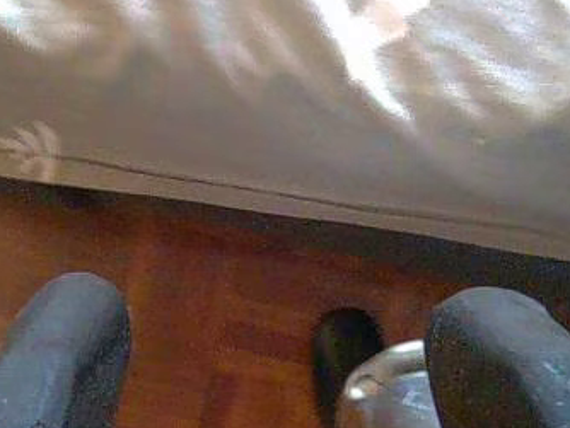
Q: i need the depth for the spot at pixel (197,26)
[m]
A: I'd estimate 0.270 meters.
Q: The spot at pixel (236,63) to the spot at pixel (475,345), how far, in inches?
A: Around 8.1 inches, point to point.
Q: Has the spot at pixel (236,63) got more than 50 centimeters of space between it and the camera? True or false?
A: false
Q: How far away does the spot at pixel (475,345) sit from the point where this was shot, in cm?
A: The camera is 9.0 centimeters from the spot at pixel (475,345).
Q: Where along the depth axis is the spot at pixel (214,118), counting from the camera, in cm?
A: It's 30.6 centimeters away.
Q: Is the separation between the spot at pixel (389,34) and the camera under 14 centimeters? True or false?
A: false
